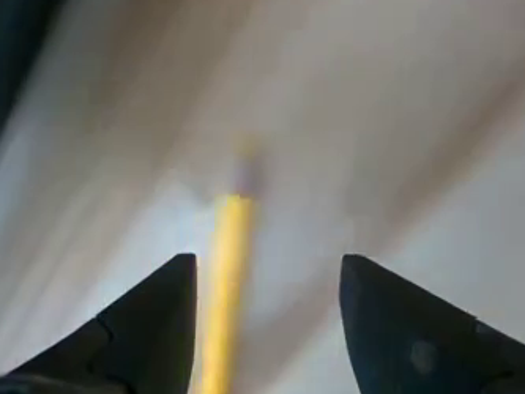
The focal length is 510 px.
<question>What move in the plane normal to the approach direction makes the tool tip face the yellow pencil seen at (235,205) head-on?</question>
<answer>left by 0.4 inches, up by 0.4 inches</answer>
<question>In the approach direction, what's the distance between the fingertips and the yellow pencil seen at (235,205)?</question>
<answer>0.8 inches</answer>
